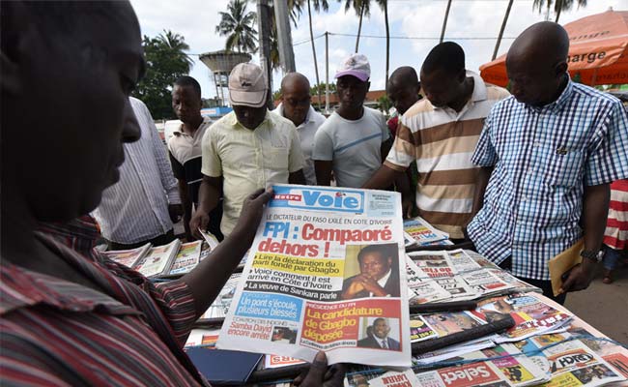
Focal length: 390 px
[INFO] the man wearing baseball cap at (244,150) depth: 1.71 metres
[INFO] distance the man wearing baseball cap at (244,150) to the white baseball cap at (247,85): 0.28 metres
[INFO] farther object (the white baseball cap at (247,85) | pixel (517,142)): the white baseball cap at (247,85)
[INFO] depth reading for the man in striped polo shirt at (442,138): 1.61 metres
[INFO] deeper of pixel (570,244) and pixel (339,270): pixel (570,244)
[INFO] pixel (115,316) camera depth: 0.59 metres
